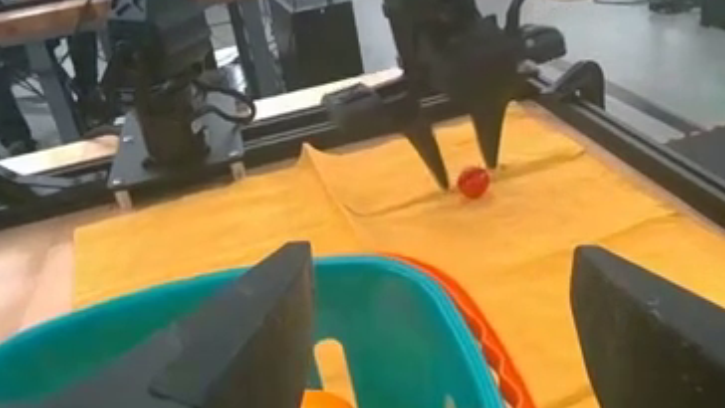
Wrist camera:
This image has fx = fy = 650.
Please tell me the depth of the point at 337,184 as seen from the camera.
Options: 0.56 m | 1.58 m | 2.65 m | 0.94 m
0.56 m
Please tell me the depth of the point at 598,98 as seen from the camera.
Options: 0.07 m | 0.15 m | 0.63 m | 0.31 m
0.63 m
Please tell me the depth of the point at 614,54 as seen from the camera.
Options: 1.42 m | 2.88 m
2.88 m
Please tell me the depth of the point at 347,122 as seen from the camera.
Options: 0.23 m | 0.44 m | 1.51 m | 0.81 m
0.44 m
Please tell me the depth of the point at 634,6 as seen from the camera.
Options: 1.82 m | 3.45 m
3.45 m
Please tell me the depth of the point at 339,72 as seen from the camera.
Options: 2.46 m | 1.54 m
2.46 m
